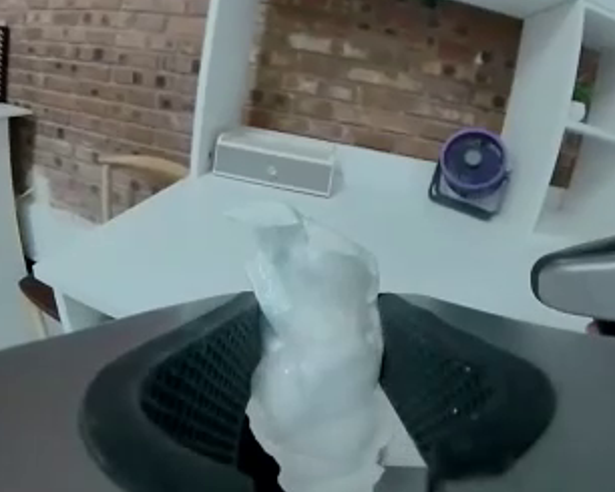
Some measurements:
Point [451, 354] is at a depth of 67 mm.
From the lens, point [356, 175] is about 763 mm away.
The nearer to the camera, of point [477, 101] and point [561, 117], is point [561, 117].
With point [167, 256] set to zero depth, point [569, 167] sits at 391 mm.
Point [451, 354] and point [561, 117] are 642 mm apart.
The distance between the lens and point [342, 77] is 717 mm.
